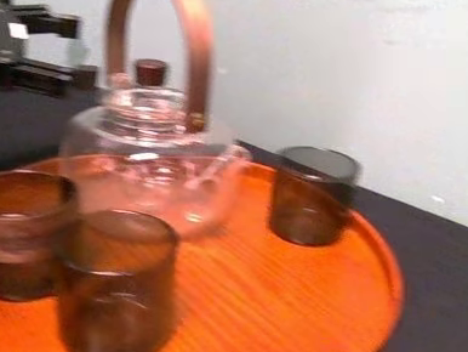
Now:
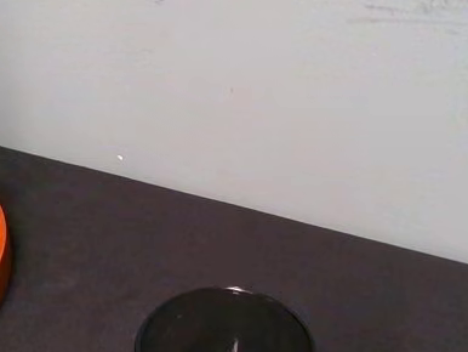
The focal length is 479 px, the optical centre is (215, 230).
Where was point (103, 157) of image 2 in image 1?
[420, 195]
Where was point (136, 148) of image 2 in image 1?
[460, 193]
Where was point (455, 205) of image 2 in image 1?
out of view
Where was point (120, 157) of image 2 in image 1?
[439, 198]
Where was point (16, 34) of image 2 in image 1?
[368, 80]
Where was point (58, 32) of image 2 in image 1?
[415, 83]
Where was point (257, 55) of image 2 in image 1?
out of view
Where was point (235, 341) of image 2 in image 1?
out of view
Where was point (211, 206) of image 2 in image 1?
out of view
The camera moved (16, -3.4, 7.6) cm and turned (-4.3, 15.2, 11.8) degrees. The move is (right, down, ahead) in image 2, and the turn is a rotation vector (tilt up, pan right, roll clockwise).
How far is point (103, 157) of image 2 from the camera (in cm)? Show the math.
In image 1: (420, 195)
Lens distortion: small
Corrected for the turn = (420, 195) rotated by (4.3, -15.2, -11.8) degrees = (270, 136)
Parallax in x = 270 − 103 = 167 px
Pixels from centre = 270 − 215 = 55 px
Depth = (focal length × move right − pixels from centre × move ahead) / parallax = (479 × 16 − 55 × 7.6) / 167 = (7664 − 418) / 167 = 7246 / 167 = 43.4 cm
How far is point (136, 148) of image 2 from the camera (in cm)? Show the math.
In image 1: (460, 193)
Lens distortion: small
Corrected for the turn = (460, 193) rotated by (4.3, -15.2, -11.8) degrees = (304, 128)
Parallax in x = 304 − 136 = 168 px
Pixels from centre = 304 − 215 = 89 px
Depth = (focal length × move right − pixels from centre × move ahead) / parallax = (479 × 16 − 89 × 7.6) / 168 = (7664 − 676.4) / 168 = 6987.6 / 168 = 41.6 cm
